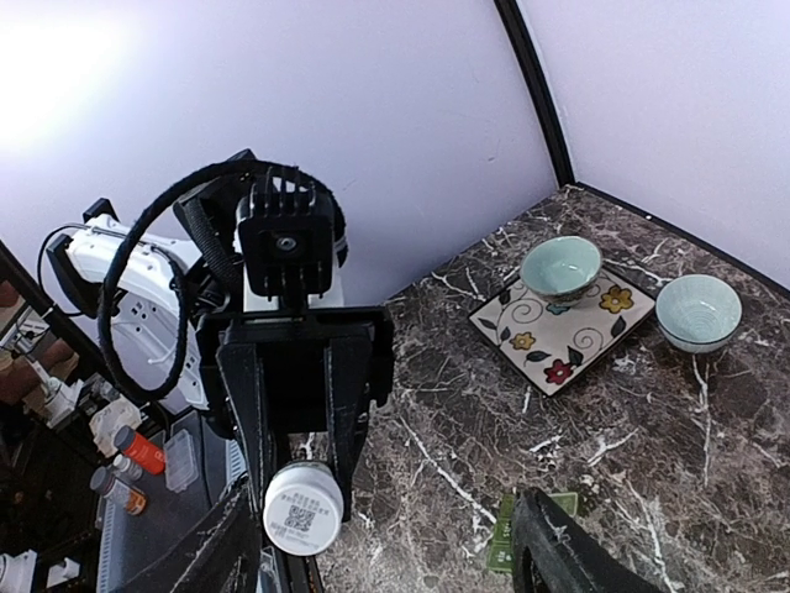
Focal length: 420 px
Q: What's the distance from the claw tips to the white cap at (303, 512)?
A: 1.7 inches
